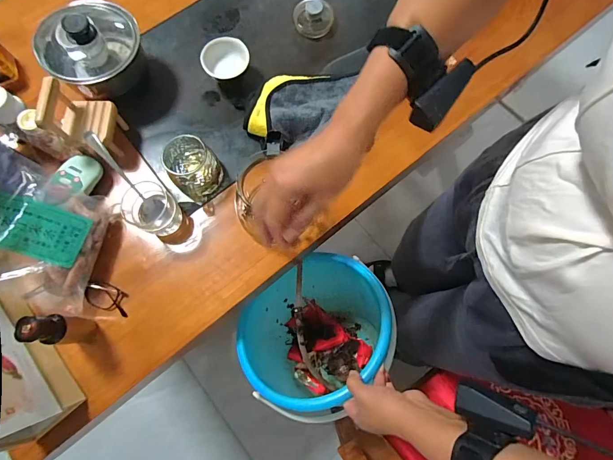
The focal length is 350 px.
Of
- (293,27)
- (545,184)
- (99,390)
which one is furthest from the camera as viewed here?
(293,27)

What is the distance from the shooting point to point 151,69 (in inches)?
24.87

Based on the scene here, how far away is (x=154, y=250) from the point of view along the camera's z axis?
1.830ft

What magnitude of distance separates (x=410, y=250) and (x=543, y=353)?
0.490 meters

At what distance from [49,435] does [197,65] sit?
64.0cm

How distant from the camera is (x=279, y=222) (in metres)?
0.358

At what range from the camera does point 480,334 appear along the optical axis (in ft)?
1.535

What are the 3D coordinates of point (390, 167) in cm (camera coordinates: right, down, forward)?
(14.3, -10.6, 59.4)

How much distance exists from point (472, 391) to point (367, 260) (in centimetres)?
96.8

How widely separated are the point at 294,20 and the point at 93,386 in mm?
716

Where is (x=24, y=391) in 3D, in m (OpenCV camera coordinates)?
(-0.353, 0.203, 0.435)

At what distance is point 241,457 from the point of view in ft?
3.456

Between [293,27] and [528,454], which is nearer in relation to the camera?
[528,454]

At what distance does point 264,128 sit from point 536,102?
0.782 metres

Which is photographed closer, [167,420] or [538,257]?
[538,257]

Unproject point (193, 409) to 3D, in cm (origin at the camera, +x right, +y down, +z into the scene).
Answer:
(-36.1, 57.1, 110.4)

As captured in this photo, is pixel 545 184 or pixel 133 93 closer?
pixel 545 184

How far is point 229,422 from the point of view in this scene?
3.561ft

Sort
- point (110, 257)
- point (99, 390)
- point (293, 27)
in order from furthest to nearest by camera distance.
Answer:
point (293, 27), point (110, 257), point (99, 390)

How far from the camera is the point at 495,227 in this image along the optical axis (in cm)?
37.4

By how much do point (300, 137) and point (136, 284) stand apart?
0.354 m

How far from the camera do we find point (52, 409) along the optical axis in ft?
1.451

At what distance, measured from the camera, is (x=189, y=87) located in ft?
2.107
